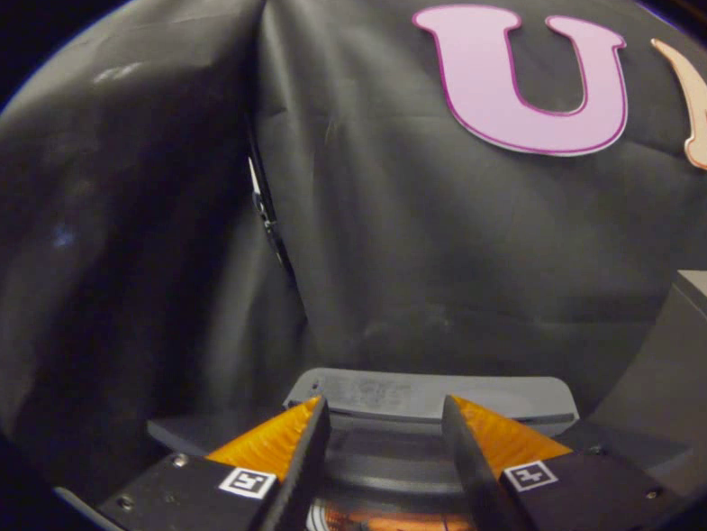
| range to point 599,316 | 23.6 centimetres |
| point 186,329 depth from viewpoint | 29.8 centimetres |
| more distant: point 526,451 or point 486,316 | point 486,316 |
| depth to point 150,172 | 22.6 centimetres |
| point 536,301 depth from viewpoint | 26.2 centimetres |
